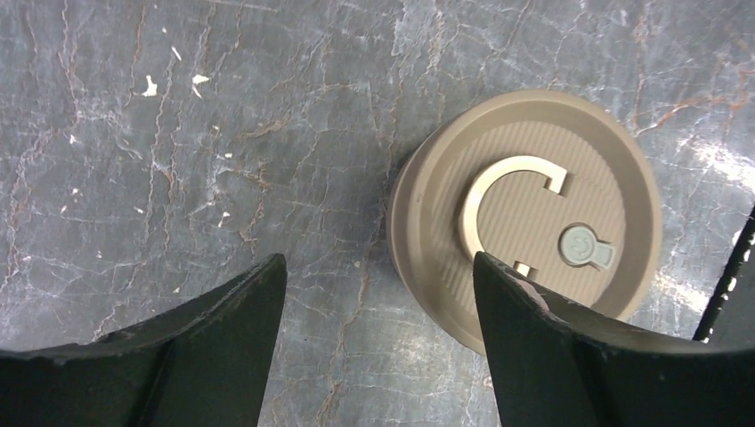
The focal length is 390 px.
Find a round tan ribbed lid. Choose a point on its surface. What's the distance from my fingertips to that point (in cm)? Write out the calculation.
Where the fingertips would meet: at (378, 262), depth ≈ 14.9 cm
Round tan ribbed lid: at (525, 184), depth ≈ 15.9 cm
Forward = object depth − fingertip depth = 15.9 − 14.9 = 1.0 cm
Right of the fingertips ≈ 6.1 cm
Down from the fingertips ≈ -3.1 cm
Distance = √(forward² + right² + down²) = √(1.0² + 6.1² + (-3.1)²) = 6.9 cm
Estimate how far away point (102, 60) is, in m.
0.195
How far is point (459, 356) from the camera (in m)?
0.222
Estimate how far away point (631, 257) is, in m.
0.165
